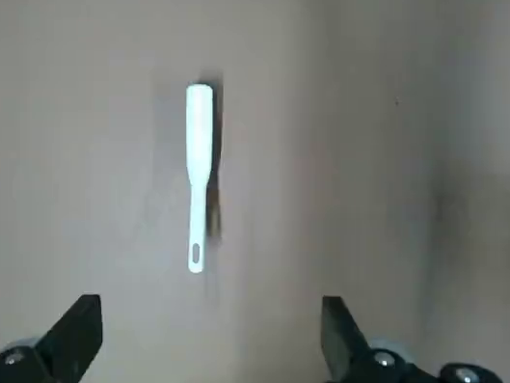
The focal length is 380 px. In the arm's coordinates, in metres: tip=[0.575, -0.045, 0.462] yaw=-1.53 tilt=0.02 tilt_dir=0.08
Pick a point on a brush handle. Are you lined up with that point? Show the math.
Brush handle: at (199, 192)
Spot straight below the gripper: (234, 182)
Gap right in the picture ≈ -0.051 m
Gap up in the picture ≈ -0.010 m
Picture right, in the arm's axes = (cos(yaw), sin(yaw)) = (cos(-1.53), sin(-1.53)) = (0.041, -0.999)
Picture up, in the arm's axes = (-sin(yaw), cos(yaw)) = (0.999, 0.041)
Move = gap right × picture right + gap up × picture up = -0.051 × (0.041, -0.999) + (-0.010) × (0.999, 0.041) = (-0.012, 0.051) m
Goal = tip + move = (0.575, -0.045) + (-0.012, 0.051) = (0.563, 0.006) m
Length of the move = √((-0.012)² + 0.051²) = 0.052 m
Lined up (within 0.02 m)? 0.052 ≥ 0.02, so no
